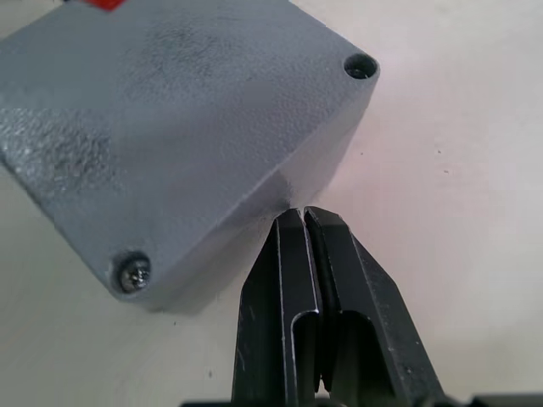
> Compute the depth of the point at (240,326) in camera coordinates.
about 62 mm
> Depth reading at the screw at (134,270)?
about 63 mm
> What distance separates the point at (310,244) from the camera?
about 76 mm
> Is the point at (169,171) further away from the camera than the point at (351,128)?
nope
> Quick one: depth of the point at (63,157)?
about 68 mm
